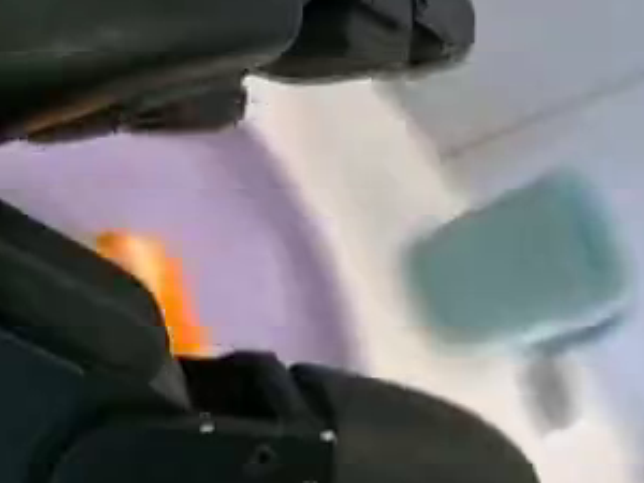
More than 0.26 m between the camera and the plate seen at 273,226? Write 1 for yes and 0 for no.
1

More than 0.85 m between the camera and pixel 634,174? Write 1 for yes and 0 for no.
0

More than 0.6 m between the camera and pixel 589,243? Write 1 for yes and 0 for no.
0

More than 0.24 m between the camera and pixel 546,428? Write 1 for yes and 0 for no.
1

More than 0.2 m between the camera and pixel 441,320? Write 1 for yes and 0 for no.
1

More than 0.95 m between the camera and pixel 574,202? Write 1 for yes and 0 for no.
0

